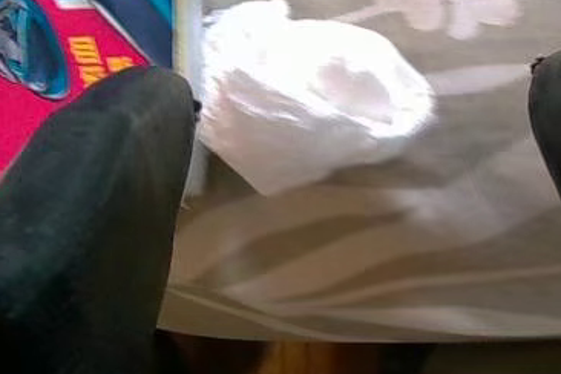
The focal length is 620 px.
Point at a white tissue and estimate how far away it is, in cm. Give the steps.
Location: (305, 98)
Endpoints: (282, 1), (333, 171)
Size in the image = sqrt((333 - 282)^2 + (171 - 1)^2) = 177 px
True size: about 4.1 cm
Depth = focal length * true size / size in the image = 620 * 4.1 / 177 = 14.4 cm
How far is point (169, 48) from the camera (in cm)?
14.5
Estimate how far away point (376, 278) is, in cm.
16.5
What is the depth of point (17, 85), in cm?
15.2
